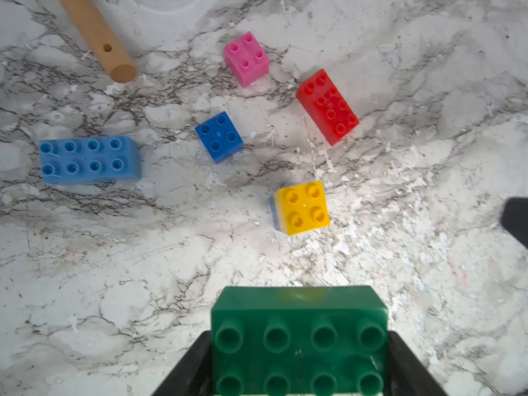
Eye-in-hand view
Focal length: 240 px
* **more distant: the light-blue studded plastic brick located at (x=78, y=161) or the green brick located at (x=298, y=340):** The light-blue studded plastic brick.
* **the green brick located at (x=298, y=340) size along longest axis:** 5.6 cm.
